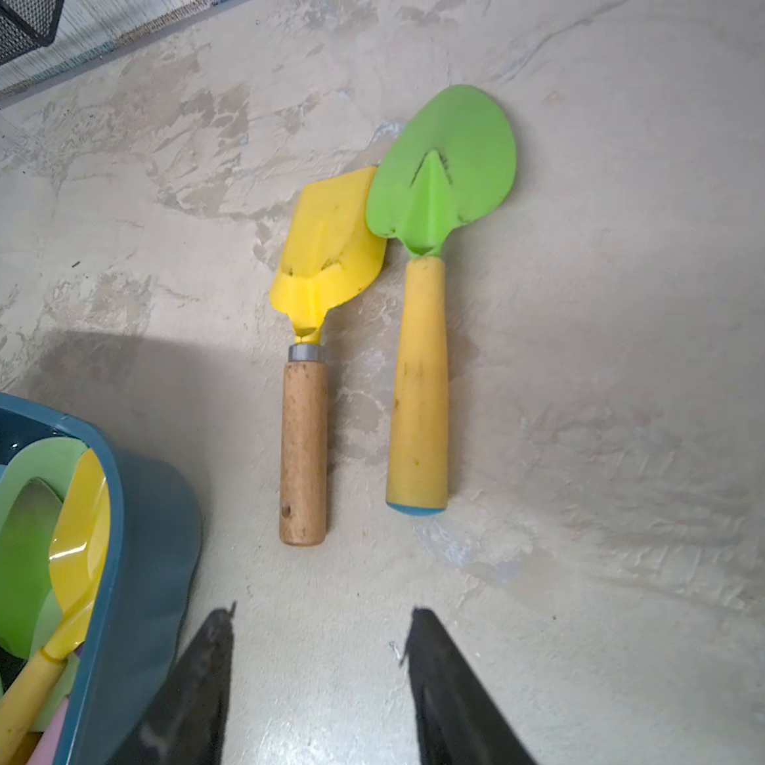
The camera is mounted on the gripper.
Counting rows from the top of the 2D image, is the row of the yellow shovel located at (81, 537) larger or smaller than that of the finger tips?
The row number is smaller for the yellow shovel located at (81, 537).
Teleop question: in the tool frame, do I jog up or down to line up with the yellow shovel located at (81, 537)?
Shift down.
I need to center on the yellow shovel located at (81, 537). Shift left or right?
The yellow shovel located at (81, 537)? left.
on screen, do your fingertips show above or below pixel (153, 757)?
The fingertips appear above pixel (153, 757) in the picture.
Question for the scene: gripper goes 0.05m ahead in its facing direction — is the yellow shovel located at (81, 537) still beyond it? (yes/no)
Yes.
